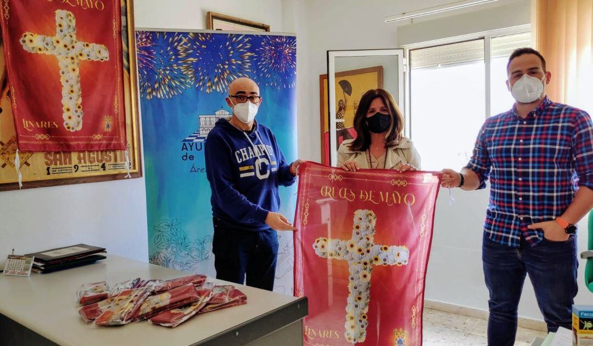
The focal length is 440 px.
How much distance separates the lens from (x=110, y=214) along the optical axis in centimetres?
230

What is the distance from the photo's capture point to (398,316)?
2094 millimetres

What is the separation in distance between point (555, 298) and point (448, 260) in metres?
1.61

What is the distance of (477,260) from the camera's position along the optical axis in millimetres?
3395

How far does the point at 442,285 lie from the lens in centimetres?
361

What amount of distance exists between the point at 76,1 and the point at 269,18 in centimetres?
230

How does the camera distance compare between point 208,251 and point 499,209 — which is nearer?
point 499,209

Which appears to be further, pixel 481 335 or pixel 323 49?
pixel 323 49

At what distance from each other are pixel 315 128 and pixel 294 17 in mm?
1102

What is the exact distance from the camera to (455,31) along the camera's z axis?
337 cm

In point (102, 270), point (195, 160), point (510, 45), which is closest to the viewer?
point (102, 270)

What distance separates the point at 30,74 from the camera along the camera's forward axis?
1967 millimetres

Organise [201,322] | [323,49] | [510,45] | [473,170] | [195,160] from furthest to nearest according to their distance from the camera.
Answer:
[323,49] > [510,45] > [195,160] > [473,170] > [201,322]

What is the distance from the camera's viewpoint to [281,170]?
2.42 metres

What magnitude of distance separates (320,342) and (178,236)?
3.46 ft

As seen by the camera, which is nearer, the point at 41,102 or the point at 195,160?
the point at 41,102

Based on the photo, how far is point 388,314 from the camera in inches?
82.9

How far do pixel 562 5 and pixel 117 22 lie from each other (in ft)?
8.78

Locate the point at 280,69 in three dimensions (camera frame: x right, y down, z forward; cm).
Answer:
(-11, -70, 296)

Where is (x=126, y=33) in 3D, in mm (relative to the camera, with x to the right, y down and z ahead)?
(-914, -750, 2344)

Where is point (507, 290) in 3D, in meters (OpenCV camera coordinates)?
(1.00, 0.56, 2.08)

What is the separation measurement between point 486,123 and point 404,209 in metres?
0.62

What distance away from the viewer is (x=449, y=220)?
3502 mm
